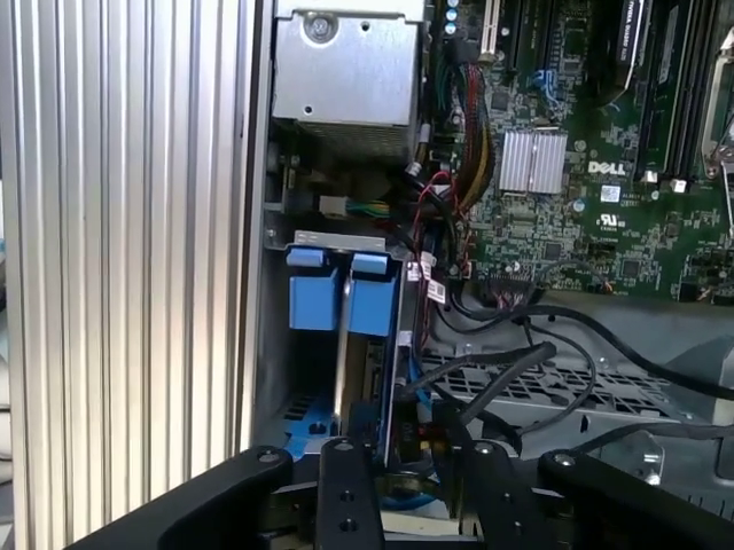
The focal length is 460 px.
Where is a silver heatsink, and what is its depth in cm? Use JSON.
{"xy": [533, 155], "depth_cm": 32.6}
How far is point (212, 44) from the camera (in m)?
0.369
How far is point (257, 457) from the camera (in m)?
0.099
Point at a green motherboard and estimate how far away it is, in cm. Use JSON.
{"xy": [656, 237], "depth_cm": 33.3}
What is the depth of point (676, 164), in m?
0.307
